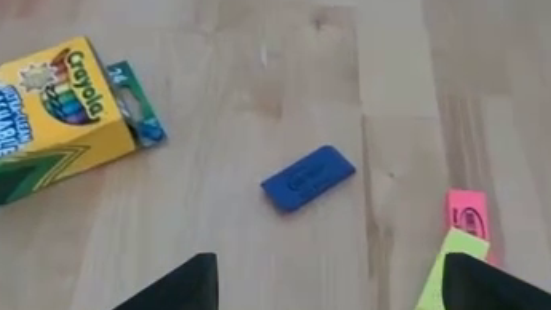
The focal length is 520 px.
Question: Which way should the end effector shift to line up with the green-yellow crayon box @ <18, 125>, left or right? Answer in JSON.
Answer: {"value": "left"}

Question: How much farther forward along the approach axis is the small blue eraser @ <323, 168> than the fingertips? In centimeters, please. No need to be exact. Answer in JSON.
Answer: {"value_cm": 17}

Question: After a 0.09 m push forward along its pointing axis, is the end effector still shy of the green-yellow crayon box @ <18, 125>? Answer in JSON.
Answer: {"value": true}

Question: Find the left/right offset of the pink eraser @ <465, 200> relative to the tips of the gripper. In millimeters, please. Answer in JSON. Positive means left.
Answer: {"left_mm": -82}

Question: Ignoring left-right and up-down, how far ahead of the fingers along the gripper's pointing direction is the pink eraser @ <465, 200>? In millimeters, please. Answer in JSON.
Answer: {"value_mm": 154}

